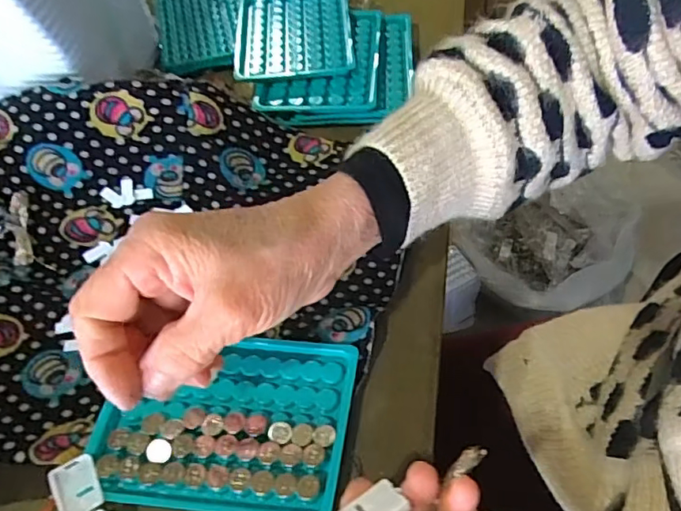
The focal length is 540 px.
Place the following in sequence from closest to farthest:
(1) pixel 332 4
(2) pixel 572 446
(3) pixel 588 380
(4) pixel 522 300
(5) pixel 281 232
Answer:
(5) pixel 281 232 < (2) pixel 572 446 < (3) pixel 588 380 < (1) pixel 332 4 < (4) pixel 522 300

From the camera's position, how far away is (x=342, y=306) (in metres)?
0.336

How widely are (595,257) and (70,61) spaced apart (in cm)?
84.4

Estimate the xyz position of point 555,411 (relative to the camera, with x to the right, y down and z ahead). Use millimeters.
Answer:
(158, 114, 373)

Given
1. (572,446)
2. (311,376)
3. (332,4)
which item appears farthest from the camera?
(332,4)

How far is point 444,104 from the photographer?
0.282 m

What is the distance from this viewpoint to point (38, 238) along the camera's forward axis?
38.5 cm

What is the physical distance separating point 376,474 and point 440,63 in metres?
0.221

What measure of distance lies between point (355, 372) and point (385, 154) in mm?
125

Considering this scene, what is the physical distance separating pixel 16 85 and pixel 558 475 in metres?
0.452

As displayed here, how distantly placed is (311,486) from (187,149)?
23.8 centimetres

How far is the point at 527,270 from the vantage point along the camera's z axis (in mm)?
982

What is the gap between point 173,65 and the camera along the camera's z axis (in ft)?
1.615

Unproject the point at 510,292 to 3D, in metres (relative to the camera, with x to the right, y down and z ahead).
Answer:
(0.319, 0.069, 0.973)

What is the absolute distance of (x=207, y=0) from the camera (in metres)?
0.545

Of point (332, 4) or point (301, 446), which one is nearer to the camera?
point (301, 446)

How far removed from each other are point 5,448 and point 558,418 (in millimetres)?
336

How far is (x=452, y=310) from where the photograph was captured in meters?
1.077

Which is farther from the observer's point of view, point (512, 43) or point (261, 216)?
point (512, 43)

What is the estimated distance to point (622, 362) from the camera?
34.7 cm

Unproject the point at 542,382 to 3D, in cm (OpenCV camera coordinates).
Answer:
(15.6, 9.8, 39.6)

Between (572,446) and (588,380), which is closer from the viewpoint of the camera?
(572,446)

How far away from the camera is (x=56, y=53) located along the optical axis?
0.392 meters
